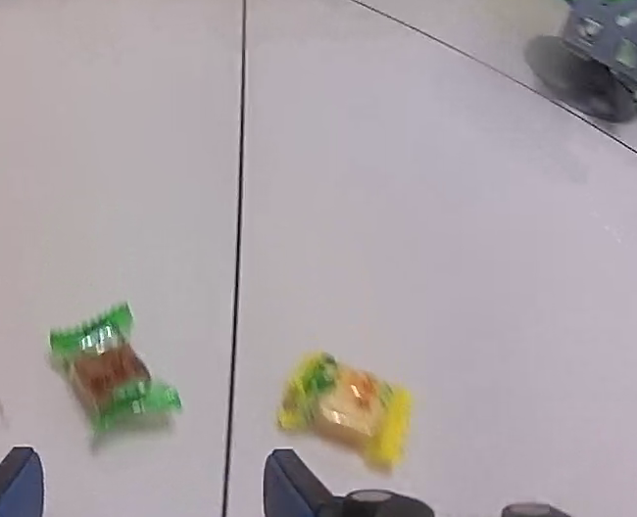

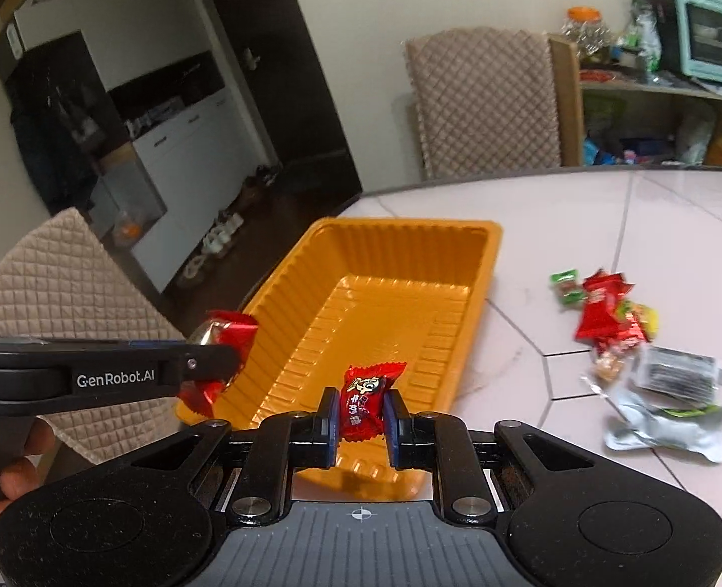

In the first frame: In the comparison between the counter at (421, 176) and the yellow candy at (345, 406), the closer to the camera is the yellow candy.
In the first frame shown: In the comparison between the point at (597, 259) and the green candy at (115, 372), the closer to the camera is the green candy at (115, 372).
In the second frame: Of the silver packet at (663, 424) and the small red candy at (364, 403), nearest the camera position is the small red candy.
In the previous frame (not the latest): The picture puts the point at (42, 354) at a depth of 24.4 cm.
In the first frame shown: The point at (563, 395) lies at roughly 29.4 cm from the camera.
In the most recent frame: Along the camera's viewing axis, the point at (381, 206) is 56.4 cm out.
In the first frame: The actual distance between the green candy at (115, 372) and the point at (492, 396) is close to 14.8 cm.
